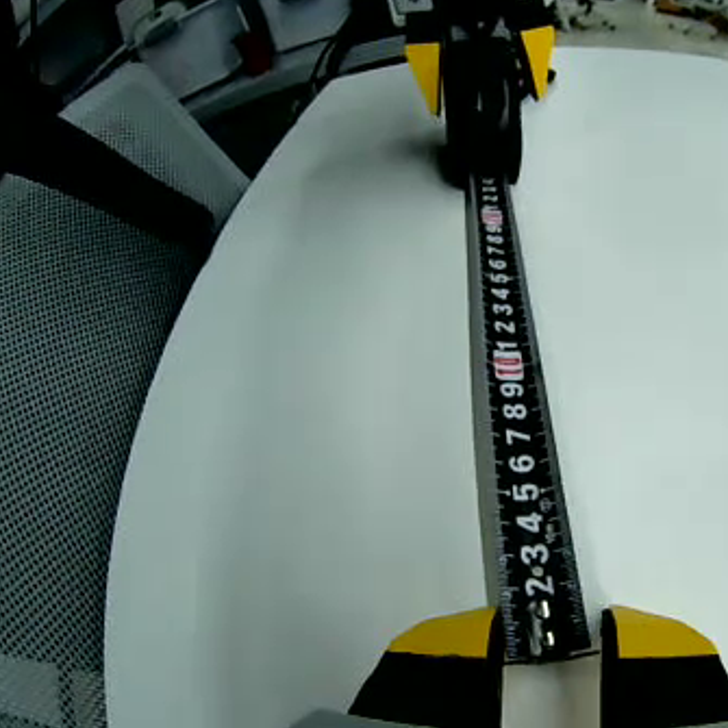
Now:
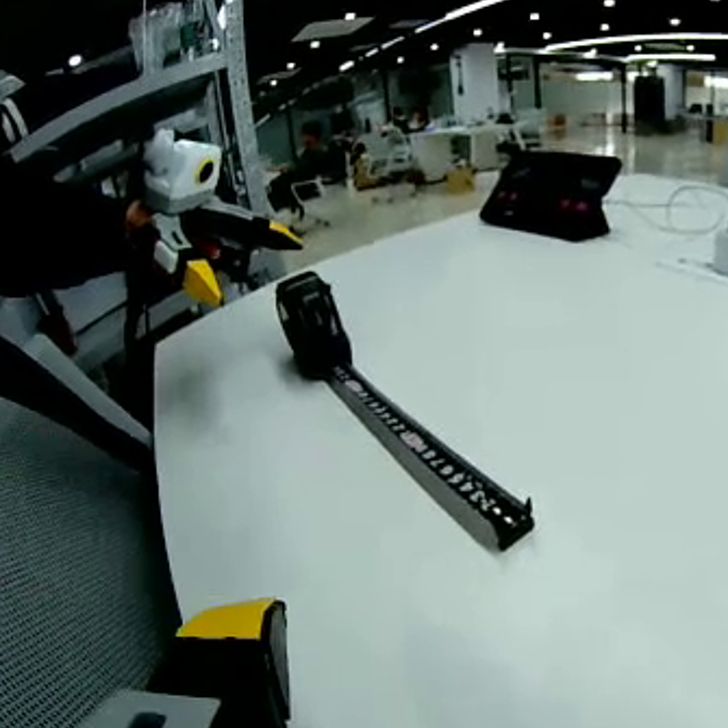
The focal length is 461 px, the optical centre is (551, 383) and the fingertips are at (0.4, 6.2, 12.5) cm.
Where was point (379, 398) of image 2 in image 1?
[511, 256]
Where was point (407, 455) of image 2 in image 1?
[482, 371]
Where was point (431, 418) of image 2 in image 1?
[564, 321]
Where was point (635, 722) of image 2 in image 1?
out of view
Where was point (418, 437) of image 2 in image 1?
[519, 359]
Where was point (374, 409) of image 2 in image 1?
[492, 273]
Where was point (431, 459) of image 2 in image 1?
[510, 400]
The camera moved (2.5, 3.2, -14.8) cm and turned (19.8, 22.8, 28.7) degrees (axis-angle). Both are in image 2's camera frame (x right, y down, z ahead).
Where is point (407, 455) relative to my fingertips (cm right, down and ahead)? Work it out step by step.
In image 1: (482, 371)
Lens distortion: small
Without the rotation = (482, 371) rotated by (-19.8, -22.8, -28.7) degrees = (314, 640)
Disparity in y = 640 - 455 = 185 px
Pixels from centre = 640 - 383 = 257 px
Depth = (focal length * move down - pixels from centre * move ahead) / disparity = (461 * 3.2 - 257 * (-14.8)) / 185 = (1475.2 - (-3803.6)) / 185 = 5278.8 / 185 = 28.5 cm
Right of the camera ≈ -9.3 cm
Down from the camera ≈ 4.6 cm
From the fingertips = (right, down, depth) - fingertips = (-9.3, 4.6, 28.5) - (0.4, 6.2, 12.5) = (-9.7, -1.6, 16.0) cm
Between the fingers? no
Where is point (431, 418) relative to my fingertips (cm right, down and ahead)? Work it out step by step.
In image 1: (564, 321)
Lens distortion: small
Without the rotation = (564, 321) rotated by (-19.8, -22.8, -28.7) degrees = (384, 530)
Disparity in y = 530 - 418 = 112 px
Pixels from centre = 530 - 383 = 147 px
Depth = (focal length * move down - pixels from centre * move ahead) / disparity = (461 * 3.2 - 147 * (-14.8)) / 112 = (1475.2 - (-2175.6)) / 112 = 3650.8 / 112 = 32.6 cm
Right of the camera ≈ -8.7 cm
Down from the camera ≈ 2.6 cm
From the fingertips = (right, down, depth) - fingertips = (-8.7, 2.6, 32.6) - (0.4, 6.2, 12.5) = (-9.1, -3.6, 20.1) cm
Between the fingers? no
